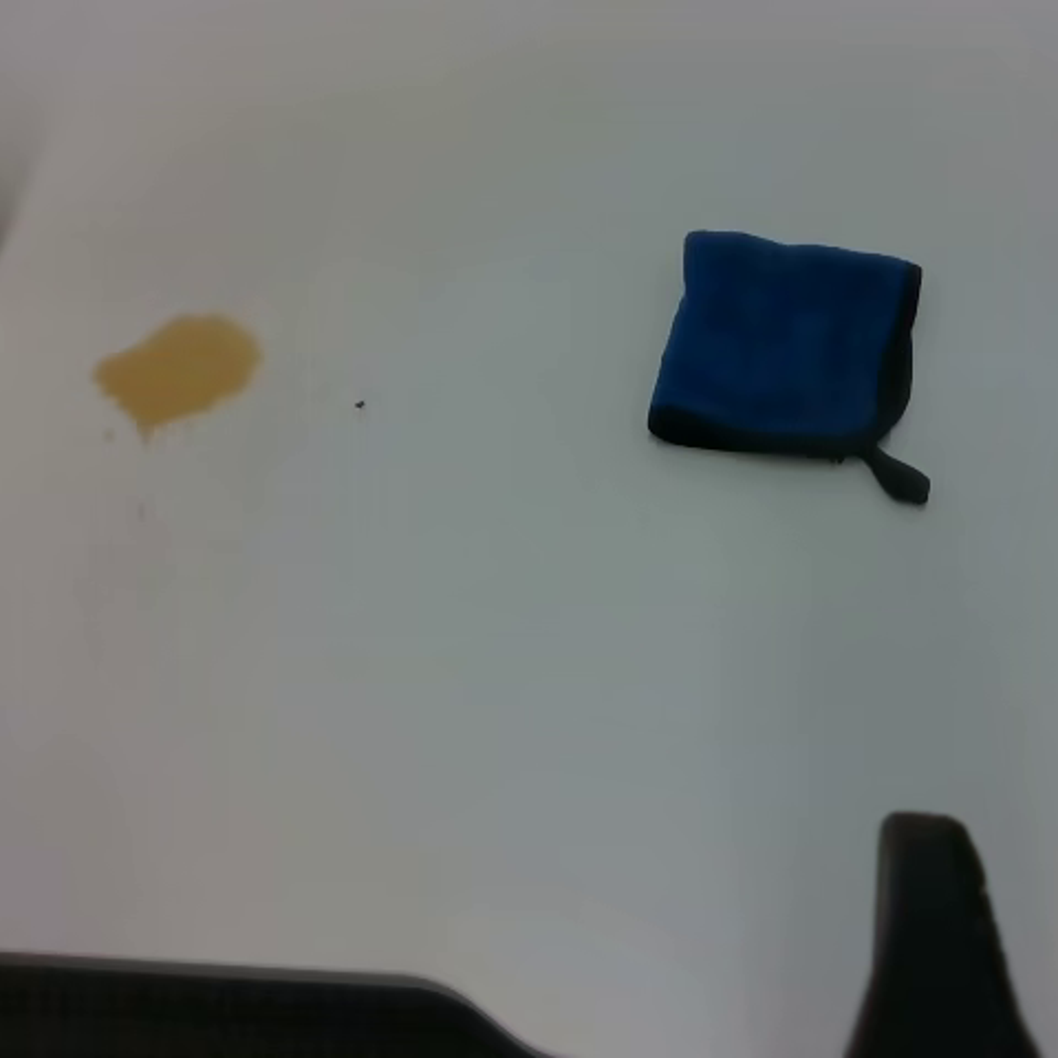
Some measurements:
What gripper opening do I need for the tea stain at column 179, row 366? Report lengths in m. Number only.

0.065

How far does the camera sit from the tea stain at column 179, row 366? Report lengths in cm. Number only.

60.4

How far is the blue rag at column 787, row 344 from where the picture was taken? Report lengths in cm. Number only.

59.0

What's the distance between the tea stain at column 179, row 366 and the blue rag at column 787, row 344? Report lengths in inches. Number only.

10.7

